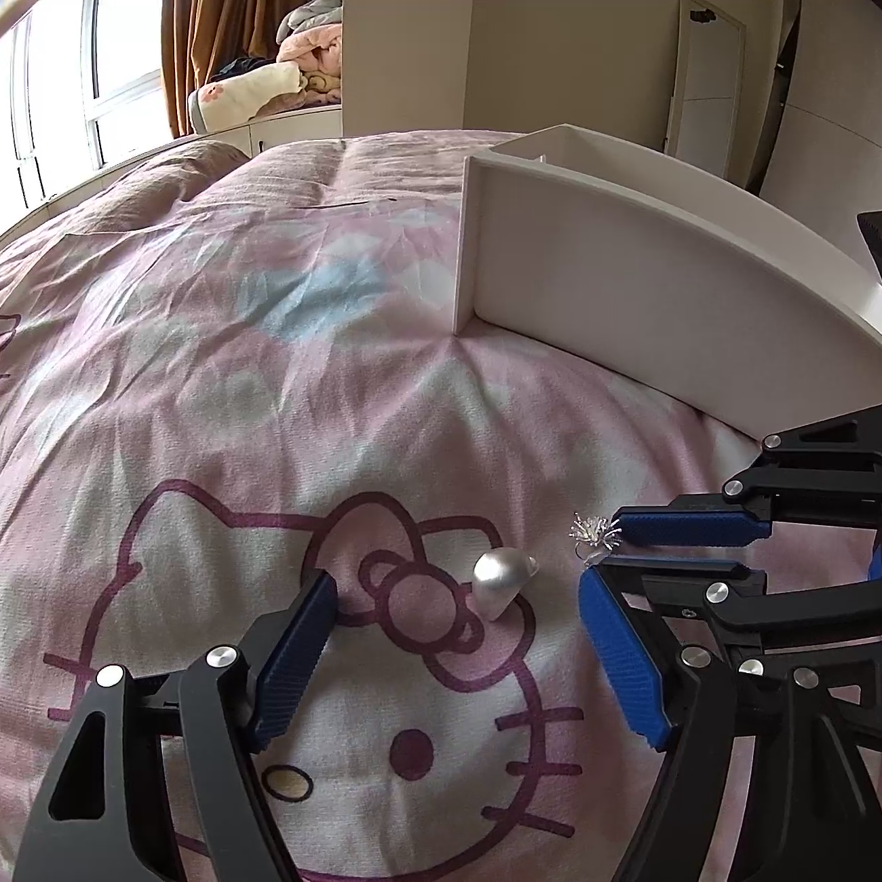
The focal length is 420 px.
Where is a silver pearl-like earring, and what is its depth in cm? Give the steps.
Position in the image: (501, 570)
Opposite edges: (474, 605), (521, 550)
Size in the image = √((521 - 474)² + (605 - 550)²) = 72 px
Actual size ≈ 2.4 cm
Depth = focal length · actual size / size in the image = 420 · 2.4 / 72 = 14.0 cm
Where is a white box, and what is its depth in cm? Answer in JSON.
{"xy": [595, 246], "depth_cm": 15.7}
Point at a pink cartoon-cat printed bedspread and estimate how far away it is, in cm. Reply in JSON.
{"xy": [207, 387], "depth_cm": 15.3}
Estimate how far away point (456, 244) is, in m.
0.258
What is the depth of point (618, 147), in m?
0.220
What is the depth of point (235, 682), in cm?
6.5
